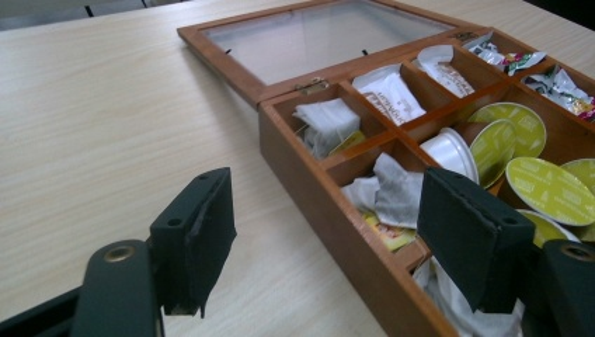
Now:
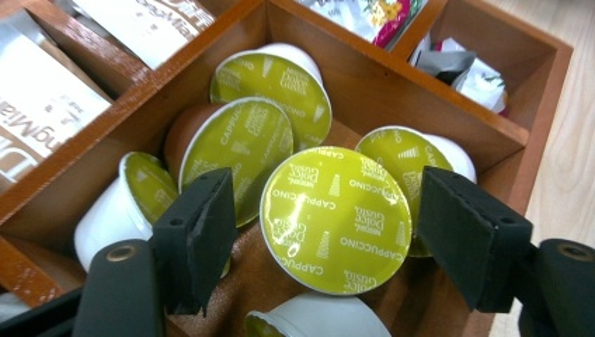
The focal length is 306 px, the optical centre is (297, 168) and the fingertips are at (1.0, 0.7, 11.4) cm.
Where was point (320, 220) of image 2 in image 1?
[542, 186]
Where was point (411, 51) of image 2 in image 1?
out of view
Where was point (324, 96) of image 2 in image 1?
[544, 134]
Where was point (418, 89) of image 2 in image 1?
out of view
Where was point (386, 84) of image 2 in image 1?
[583, 140]
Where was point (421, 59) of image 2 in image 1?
out of view
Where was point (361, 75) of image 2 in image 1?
[565, 133]
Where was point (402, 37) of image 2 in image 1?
out of view
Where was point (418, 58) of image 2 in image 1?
out of view
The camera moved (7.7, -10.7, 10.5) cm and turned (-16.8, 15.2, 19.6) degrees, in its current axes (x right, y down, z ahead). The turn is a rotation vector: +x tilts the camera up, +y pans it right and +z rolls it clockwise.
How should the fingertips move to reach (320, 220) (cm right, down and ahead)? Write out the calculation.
Same point in image 1: (542, 186)
Lens distortion: small
Corrected for the turn = (542, 186) rotated by (16.8, -15.2, -19.6) degrees = (419, 37)
Disparity in y = 37 − 220 = -183 px
Pixels from centre = 37 − 168 = -131 px
Depth = (focal length × move down − pixels from centre × move ahead) / disparity = (306 × (-10.7) − (-131) × 10.5) / (-183) = (-3274.2 − (-1375.5)) / (-183) = -1898.7 / (-183) = 10.4 cm
Right of the camera = (x − centre x) × depth / focal length = (320 − 297) × 10.4 / 306 = 0.8 cm
Down from the camera = (y − centre y) × depth / focal length = (220 − 168) × 10.4 / 306 = 1.8 cm
From the fingertips = (right, down, depth) − fingertips = (0.8, 1.8, 10.4) − (1.0, 0.7, 11.4) = (-0.2, 1.1, -1.0) cm
Between the fingers? yes
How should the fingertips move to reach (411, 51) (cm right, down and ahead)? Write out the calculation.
Same point in image 1: out of view, so can't triangulate
Estimated depth ≈ 12.7 cm
Right of the camera = (x − centre x) × depth / focal length = (411 − 297) × 12.7 / 306 = 4.7 cm
Down from the camera = (y − centre y) × depth / focal length = (51 − 168) × 12.7 / 306 = -4.9 cm
From the fingertips = (right, down, depth) − fingertips = (4.7, -4.9, 12.7) − (1.0, 0.7, 11.4) = (3.7, -5.6, 1.3) cm
Between the fingers? no
